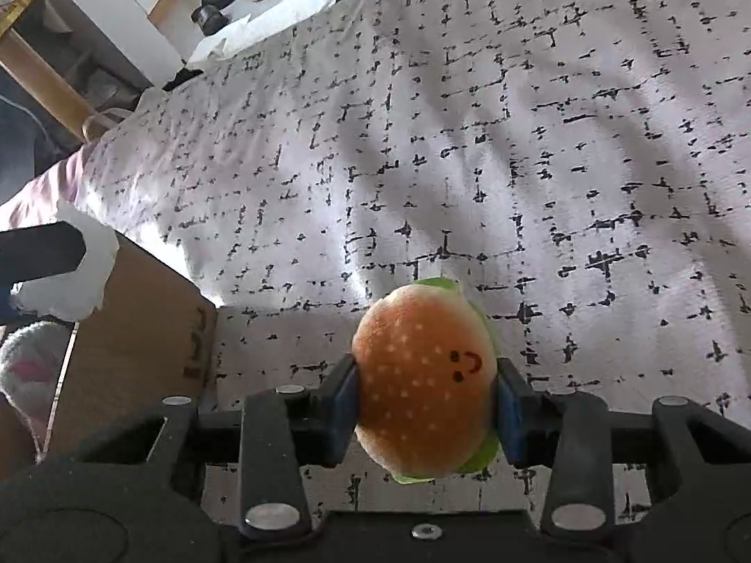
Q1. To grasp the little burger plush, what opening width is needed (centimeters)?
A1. 3.2

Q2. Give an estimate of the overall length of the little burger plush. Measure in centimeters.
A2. 5.0

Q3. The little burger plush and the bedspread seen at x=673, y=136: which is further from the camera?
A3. bedspread

